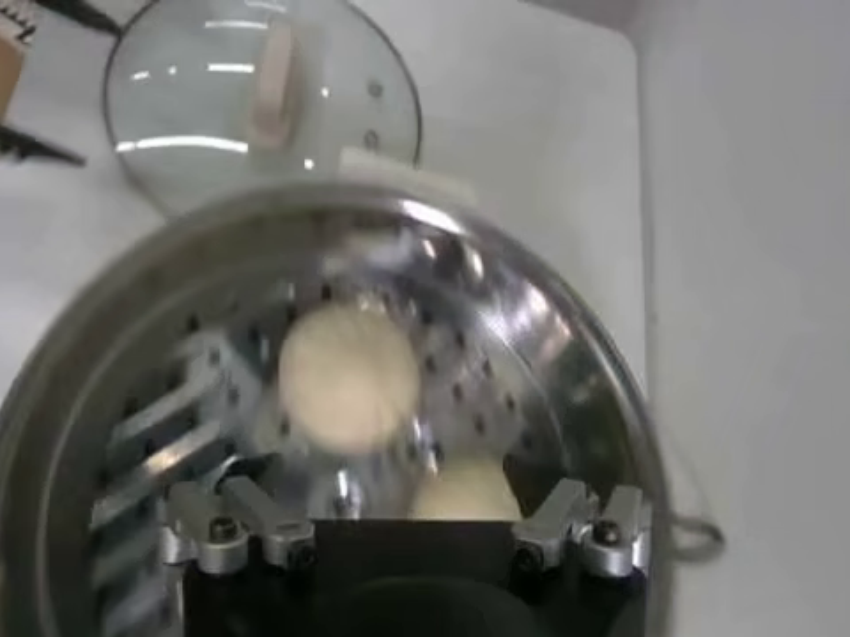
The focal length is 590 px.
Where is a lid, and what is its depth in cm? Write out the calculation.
Position in the image: (209, 50)
Opposite edges: (106, 120), (399, 58)
Span in pixels = √((399 - 106)² + (120 - 58)²) = 299 px
Real span ≈ 27.2 cm
Depth = focal length · real span / span in pixels = 590 · 27.2 / 299 = 53.7 cm
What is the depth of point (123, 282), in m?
0.243
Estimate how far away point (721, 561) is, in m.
0.451
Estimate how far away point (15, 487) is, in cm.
22.3
